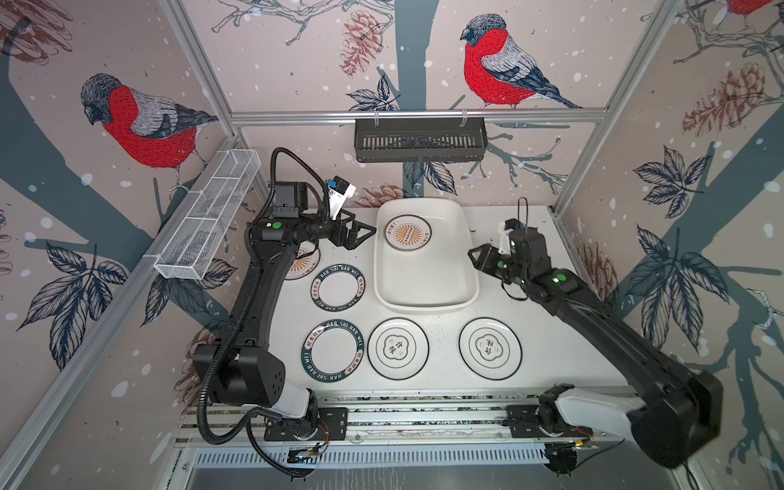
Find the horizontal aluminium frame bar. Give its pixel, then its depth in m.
(241, 118), 0.935 m
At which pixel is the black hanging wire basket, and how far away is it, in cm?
(377, 140), 95.6 cm
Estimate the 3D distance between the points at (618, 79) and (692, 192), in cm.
41.9
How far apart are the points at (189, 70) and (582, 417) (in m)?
1.246
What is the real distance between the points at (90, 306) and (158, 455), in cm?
40.2
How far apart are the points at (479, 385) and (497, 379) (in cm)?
5.1
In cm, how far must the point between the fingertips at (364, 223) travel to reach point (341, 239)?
10.6
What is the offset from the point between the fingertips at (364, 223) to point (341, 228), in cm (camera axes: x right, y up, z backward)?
-3.9, -1.5, 10.2
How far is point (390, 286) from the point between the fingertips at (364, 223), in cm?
32.1
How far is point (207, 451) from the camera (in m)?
0.719
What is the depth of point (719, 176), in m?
0.605
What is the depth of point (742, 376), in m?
0.584
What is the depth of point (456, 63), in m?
0.863
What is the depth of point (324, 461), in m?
0.708
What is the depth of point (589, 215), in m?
1.067
